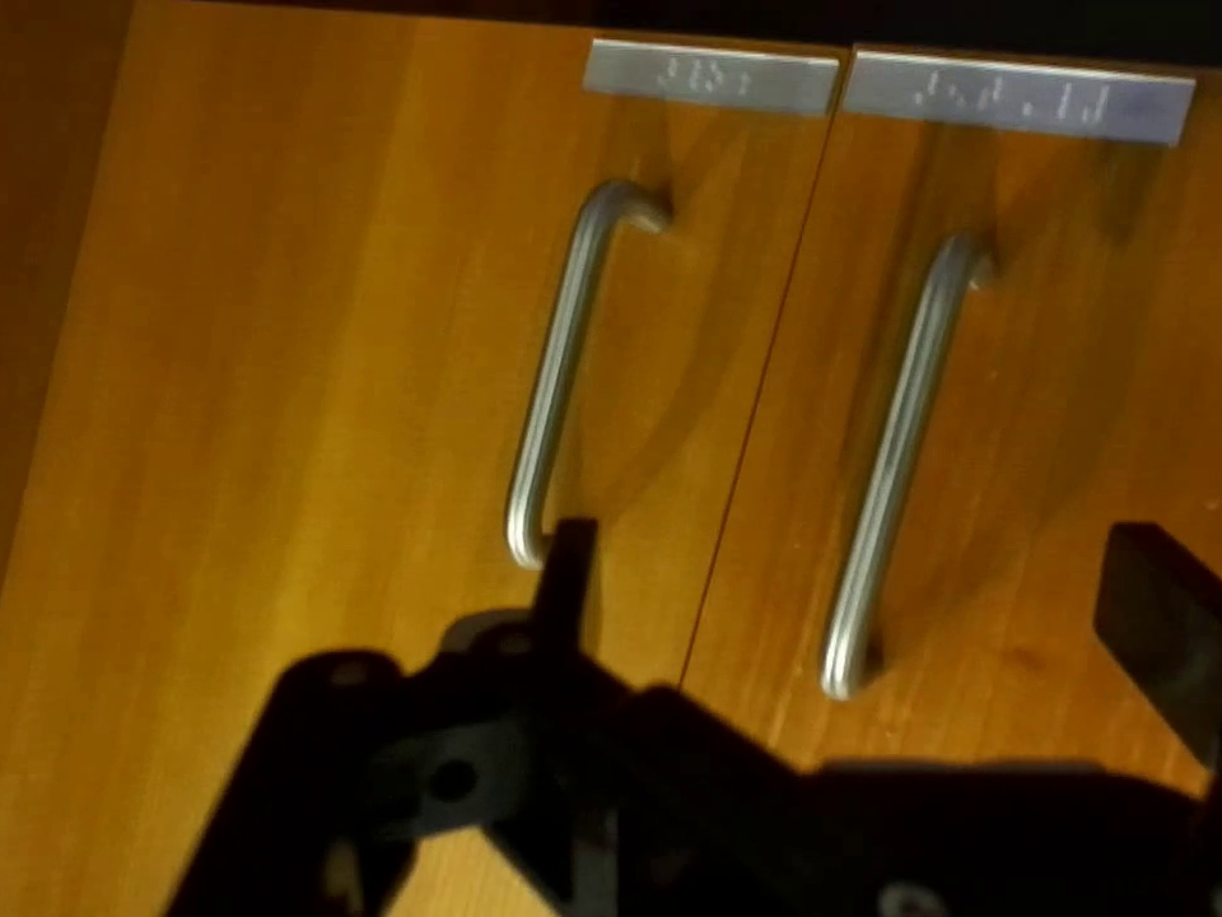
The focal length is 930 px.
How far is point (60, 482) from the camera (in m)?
0.37
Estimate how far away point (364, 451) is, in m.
0.30
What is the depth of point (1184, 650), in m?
0.14
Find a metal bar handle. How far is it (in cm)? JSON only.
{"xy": [904, 459], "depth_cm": 18.9}
